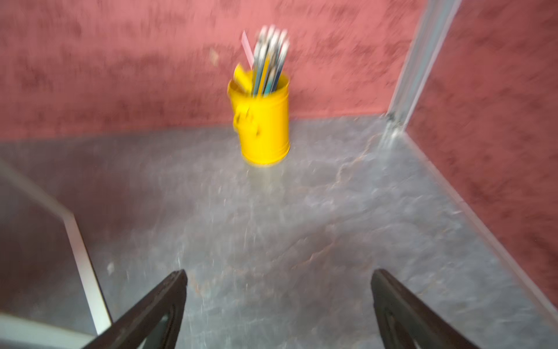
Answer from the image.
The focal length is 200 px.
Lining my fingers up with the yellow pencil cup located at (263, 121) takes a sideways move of 20 mm to the left.
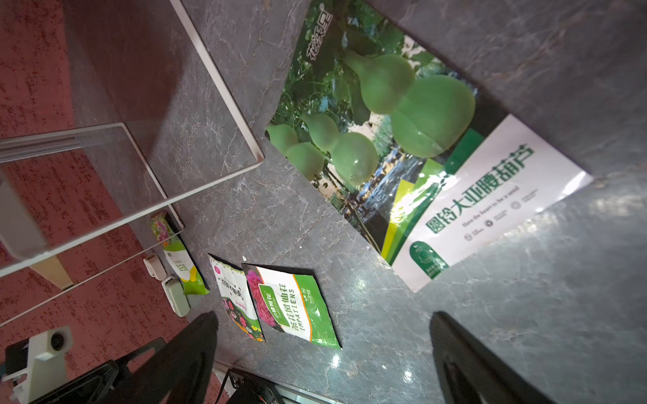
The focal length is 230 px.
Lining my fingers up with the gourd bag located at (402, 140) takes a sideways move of 52 mm to the right.
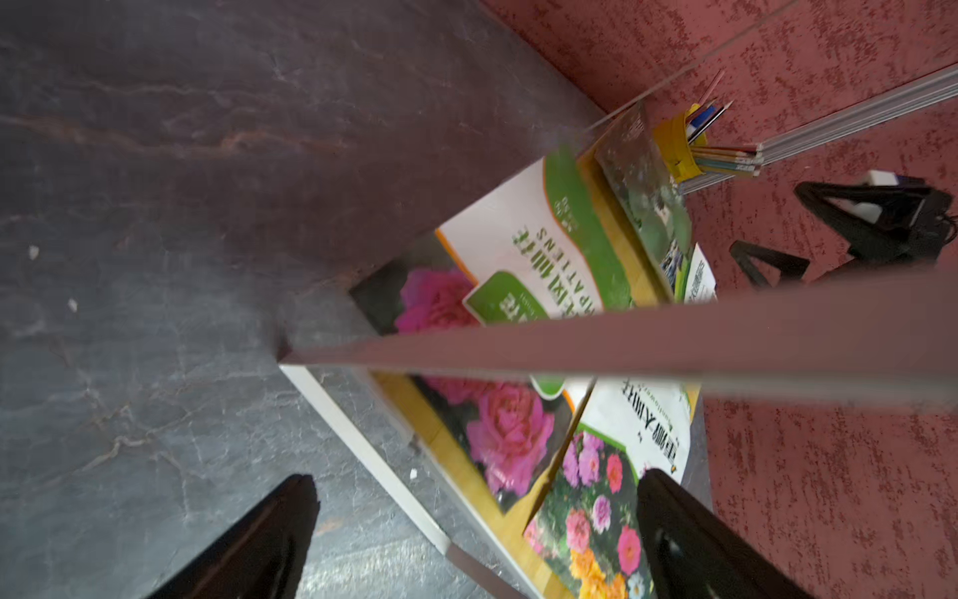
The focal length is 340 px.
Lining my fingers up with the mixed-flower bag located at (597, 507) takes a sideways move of 58 mm to the right.
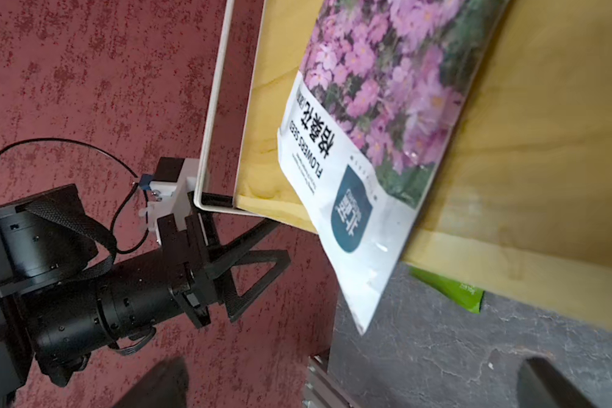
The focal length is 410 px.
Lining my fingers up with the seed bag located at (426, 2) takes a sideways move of 22 mm to the right.
